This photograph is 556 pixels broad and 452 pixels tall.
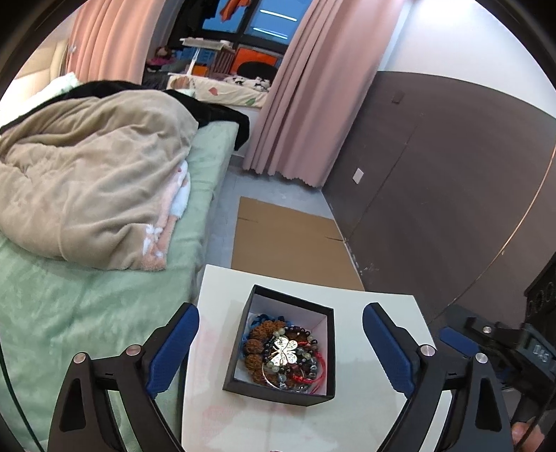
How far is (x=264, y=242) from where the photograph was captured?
110.4 centimetres

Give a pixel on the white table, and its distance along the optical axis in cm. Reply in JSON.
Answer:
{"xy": [243, 429], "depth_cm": 14.7}

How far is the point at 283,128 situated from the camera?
144.8cm

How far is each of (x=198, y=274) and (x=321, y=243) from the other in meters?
0.99

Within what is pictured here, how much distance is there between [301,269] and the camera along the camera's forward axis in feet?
3.38

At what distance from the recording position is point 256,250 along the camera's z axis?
1.04m

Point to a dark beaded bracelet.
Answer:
[299, 330]

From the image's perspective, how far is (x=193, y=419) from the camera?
13.9 cm

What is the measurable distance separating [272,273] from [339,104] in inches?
49.47

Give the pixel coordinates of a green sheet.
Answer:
(66, 309)

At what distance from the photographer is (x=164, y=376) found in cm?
6.1

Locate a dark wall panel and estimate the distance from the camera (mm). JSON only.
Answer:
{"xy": [437, 174], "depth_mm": 740}

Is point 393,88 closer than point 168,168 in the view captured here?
No

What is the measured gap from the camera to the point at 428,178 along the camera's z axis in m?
0.79

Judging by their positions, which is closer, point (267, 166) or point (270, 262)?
point (270, 262)

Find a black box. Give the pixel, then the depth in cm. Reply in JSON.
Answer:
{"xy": [278, 392], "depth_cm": 15.5}

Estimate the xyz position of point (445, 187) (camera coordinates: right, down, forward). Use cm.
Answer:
(68.4, -17.2, 68.9)

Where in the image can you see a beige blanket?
[83, 174]

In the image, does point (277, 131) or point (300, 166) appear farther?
point (300, 166)

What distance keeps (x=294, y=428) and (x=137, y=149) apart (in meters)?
0.54

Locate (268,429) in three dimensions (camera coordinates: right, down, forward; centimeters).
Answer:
(-1.1, 21.3, 15.4)

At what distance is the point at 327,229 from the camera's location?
139.8cm

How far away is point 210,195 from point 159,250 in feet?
0.79
